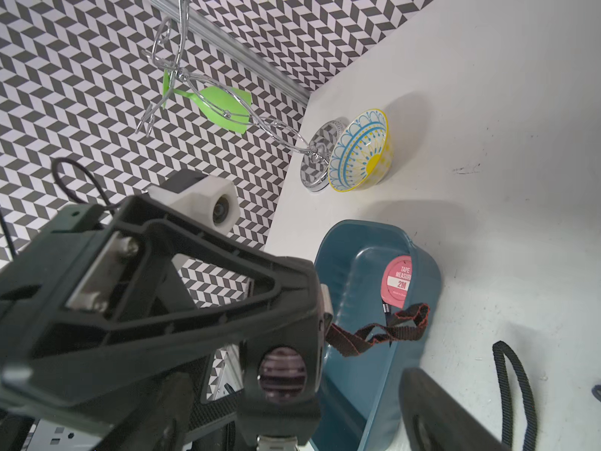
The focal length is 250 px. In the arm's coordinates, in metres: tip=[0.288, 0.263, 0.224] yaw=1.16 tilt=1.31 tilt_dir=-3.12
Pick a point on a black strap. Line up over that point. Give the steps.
Black strap: pixel (502, 350)
Going straight down, the gripper lands at: (286, 379)
Offset right in the picture ≈ 0.008 m
Offset up in the picture ≈ 0.033 m
Picture right, in the arm's axes = (cos(yaw), sin(yaw)) = (cos(1.16), sin(1.16)) = (0.399, 0.917)
Picture up, in the arm's axes = (-sin(yaw), cos(yaw)) = (-0.917, 0.399)
Move = offset right · picture right + offset up · picture up = 0.008 · (0.399, 0.917) + 0.033 · (-0.917, 0.399) = (-0.027, 0.021) m
Goal = tip + move = (0.288, 0.263) + (-0.027, 0.021) = (0.261, 0.284) m
Distance to move = √((-0.027)² + 0.021²) = 0.034 m
Already lined up (within 0.02 m)? 0.034 ≥ 0.02, so no
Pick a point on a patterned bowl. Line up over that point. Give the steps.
Patterned bowl: pixel (364, 143)
Going straight down, the gripper lands at: (286, 379)
Offset right in the picture ≈ -0.044 m (measured in the arm's xy plane; from this camera angle, the point appears right of the landing spot)
Offset up in the picture ≈ 0.319 m
Picture right, in the arm's axes = (cos(yaw), sin(yaw)) = (cos(1.16), sin(1.16)) = (0.399, 0.917)
Picture up, in the arm's axes = (-sin(yaw), cos(yaw)) = (-0.917, 0.399)
Move = offset right · picture right + offset up · picture up = -0.044 · (0.399, 0.917) + 0.319 · (-0.917, 0.399) = (-0.310, 0.087) m
Goal = tip + move = (0.288, 0.263) + (-0.310, 0.087) = (-0.022, 0.350) m
Distance to move = √((-0.310)² + 0.087²) = 0.322 m
Already lined up (within 0.02 m)? 0.322 ≥ 0.02, so no
